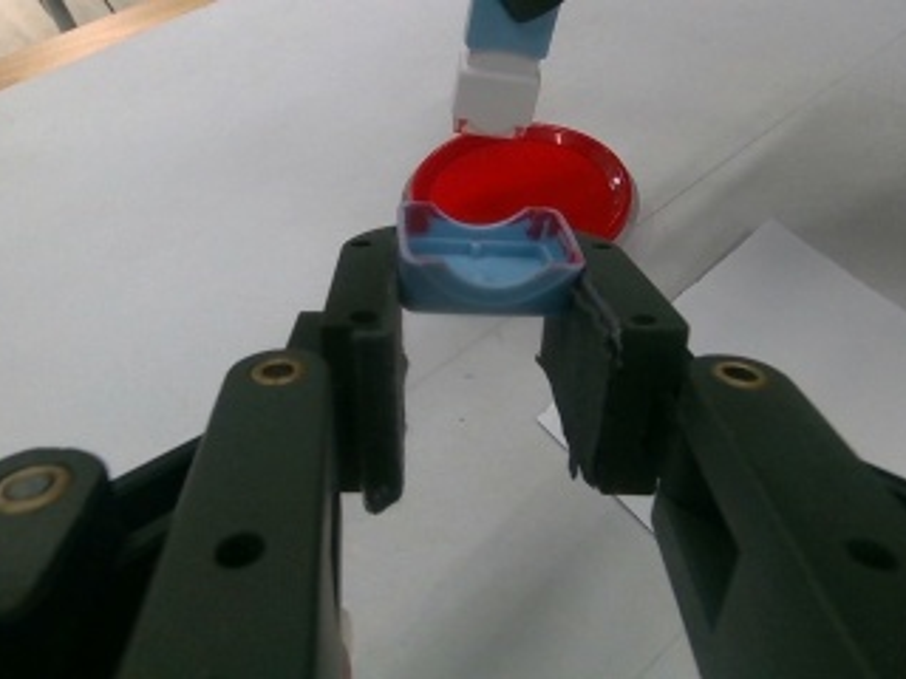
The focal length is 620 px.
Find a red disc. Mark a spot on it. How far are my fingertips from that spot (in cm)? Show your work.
Where the fingertips would meet: pixel (460, 313), depth: about 10.8 cm
Red disc: pixel (485, 176), depth: about 21.8 cm
Ahead = object depth - fingertip depth = 21.8 - 10.8 = 11.0 cm
Right of the fingertips: about 1.4 cm
Down from the fingertips: about -5.3 cm
Straight-line distance = sqrt(ahead^2 + right^2 + down^2) = sqrt(11.0^2 + 1.4^2 + (-5.3)^2) = 12.3 cm
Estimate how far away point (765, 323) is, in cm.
18.2
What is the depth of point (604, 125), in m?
0.252
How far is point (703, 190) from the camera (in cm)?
22.3
